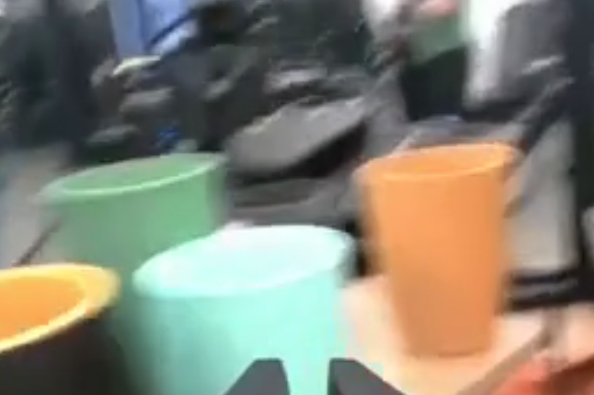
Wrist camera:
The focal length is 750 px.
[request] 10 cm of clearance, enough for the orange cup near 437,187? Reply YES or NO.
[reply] YES
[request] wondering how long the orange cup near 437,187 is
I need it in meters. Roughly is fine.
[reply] 0.12 m
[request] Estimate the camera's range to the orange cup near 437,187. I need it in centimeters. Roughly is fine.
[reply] 38 cm
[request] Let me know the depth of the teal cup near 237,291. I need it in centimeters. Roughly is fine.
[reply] 29 cm
